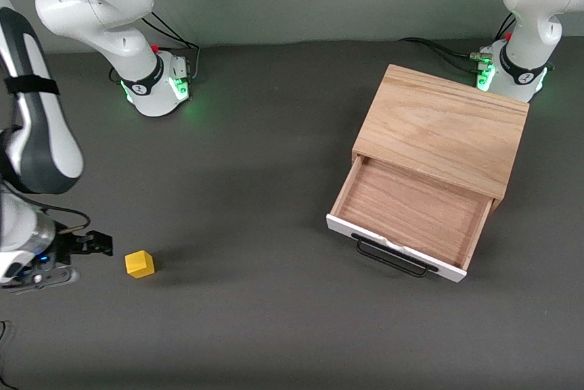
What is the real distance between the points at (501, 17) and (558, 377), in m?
1.001
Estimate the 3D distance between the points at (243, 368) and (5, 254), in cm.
53.7
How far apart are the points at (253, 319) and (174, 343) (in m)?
0.197
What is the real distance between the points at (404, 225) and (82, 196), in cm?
88.2
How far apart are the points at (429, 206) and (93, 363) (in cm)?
87.6
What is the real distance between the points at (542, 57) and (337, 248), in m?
0.696
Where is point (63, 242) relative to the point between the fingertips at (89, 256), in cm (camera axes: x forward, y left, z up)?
-13.8, -2.8, 3.1
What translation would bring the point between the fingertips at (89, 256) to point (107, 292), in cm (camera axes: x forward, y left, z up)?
18.2, 5.4, -9.9
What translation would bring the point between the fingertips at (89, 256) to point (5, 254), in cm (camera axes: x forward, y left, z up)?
-21.8, 1.5, 1.2
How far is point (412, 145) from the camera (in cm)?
95.4
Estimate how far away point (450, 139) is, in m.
0.954
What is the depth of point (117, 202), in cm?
117.3
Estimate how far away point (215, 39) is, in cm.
135.3
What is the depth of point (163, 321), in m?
1.047
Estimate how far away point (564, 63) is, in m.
1.273
